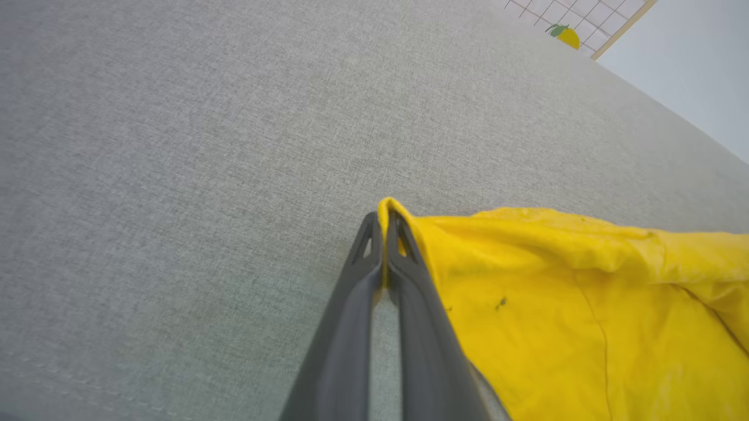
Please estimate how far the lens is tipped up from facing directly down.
about 27°

